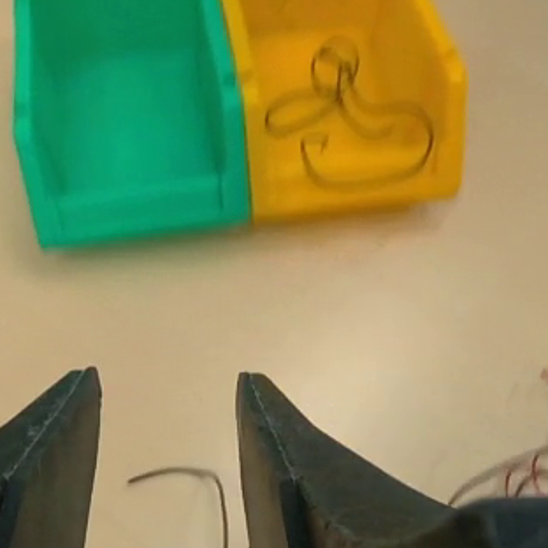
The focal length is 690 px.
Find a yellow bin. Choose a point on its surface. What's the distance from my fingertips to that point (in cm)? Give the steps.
Where the fingertips would meet: at (166, 385), depth ≈ 14.9 cm
Yellow bin: at (350, 67), depth ≈ 45.7 cm
Forward = object depth - fingertip depth = 45.7 - 14.9 = 30.8 cm
Right of the fingertips ≈ 11.1 cm
Down from the fingertips ≈ -17.8 cm
Straight-line distance = sqrt(forward^2 + right^2 + down^2) = sqrt(30.8^2 + 11.1^2 + (-17.8)^2) = 37.3 cm
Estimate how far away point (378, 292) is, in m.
0.393
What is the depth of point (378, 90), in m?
0.445
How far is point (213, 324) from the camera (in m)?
0.389
